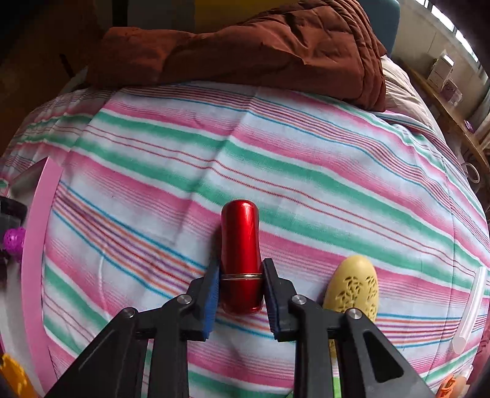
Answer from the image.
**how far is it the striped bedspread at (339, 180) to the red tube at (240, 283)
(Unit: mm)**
122 mm or so.

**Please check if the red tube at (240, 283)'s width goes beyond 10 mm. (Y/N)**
Y.

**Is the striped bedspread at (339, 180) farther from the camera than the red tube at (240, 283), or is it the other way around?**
The striped bedspread, I'd say.

